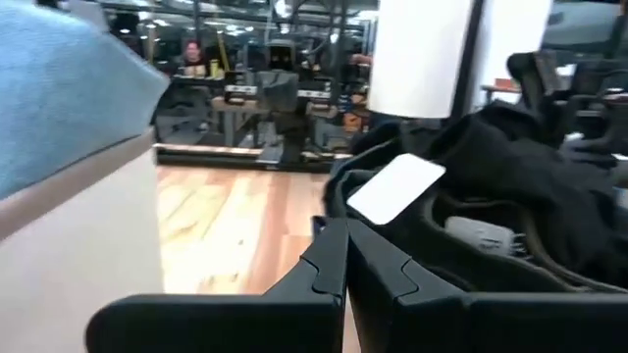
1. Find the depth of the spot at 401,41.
The camera sees the spot at 401,41 at a depth of 542 millimetres.
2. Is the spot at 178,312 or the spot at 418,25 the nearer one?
For the spot at 178,312 versus the spot at 418,25, closer to the camera is the spot at 178,312.
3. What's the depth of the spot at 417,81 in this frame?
Relative to the camera, the spot at 417,81 sits at a depth of 552 millimetres.
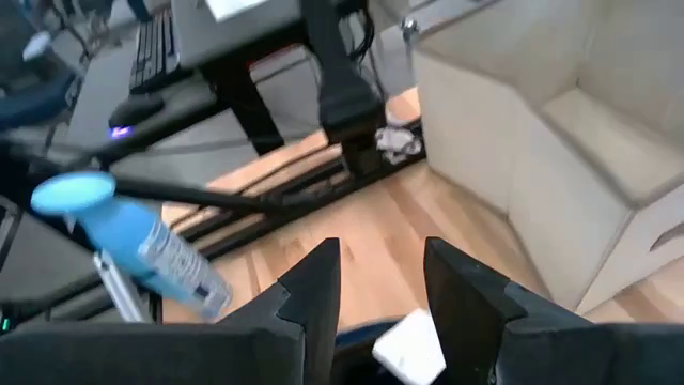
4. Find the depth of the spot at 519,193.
The camera sees the spot at 519,193 at a depth of 358 millimetres.
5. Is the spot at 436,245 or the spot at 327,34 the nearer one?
For the spot at 436,245 versus the spot at 327,34, closer to the camera is the spot at 436,245.
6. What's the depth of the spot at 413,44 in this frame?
Relative to the camera, the spot at 413,44 sits at a depth of 381 millimetres.
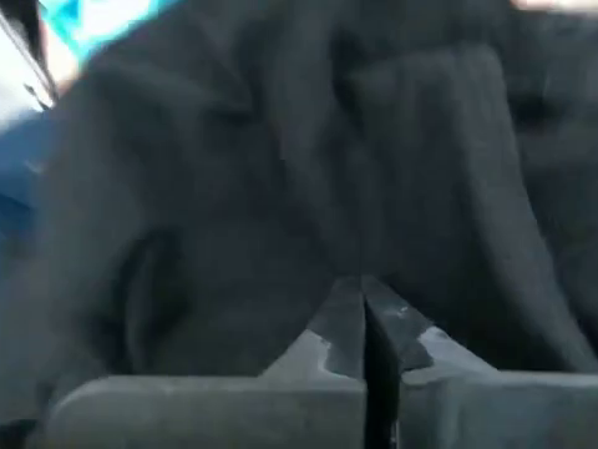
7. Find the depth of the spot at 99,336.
The camera sees the spot at 99,336 at a depth of 137 millimetres.
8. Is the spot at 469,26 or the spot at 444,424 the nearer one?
For the spot at 469,26 versus the spot at 444,424, closer to the camera is the spot at 444,424.
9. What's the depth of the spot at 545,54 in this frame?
Relative to the camera, the spot at 545,54 sits at a depth of 159 millimetres.
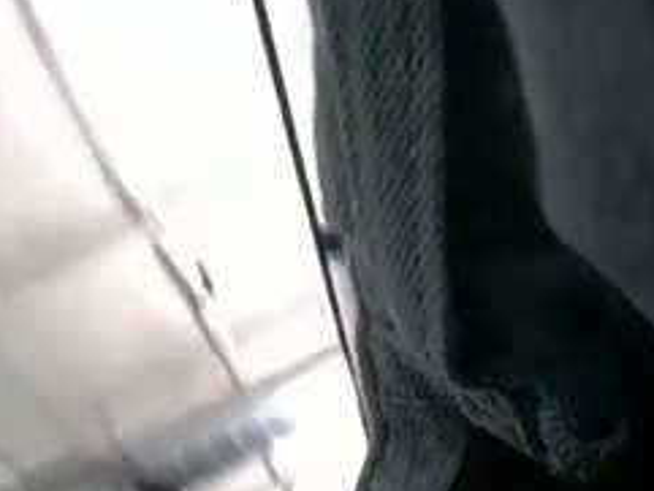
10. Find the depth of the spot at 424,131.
The camera sees the spot at 424,131 at a depth of 84 millimetres.
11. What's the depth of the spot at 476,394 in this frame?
Relative to the camera, the spot at 476,394 sits at a depth of 89 millimetres.
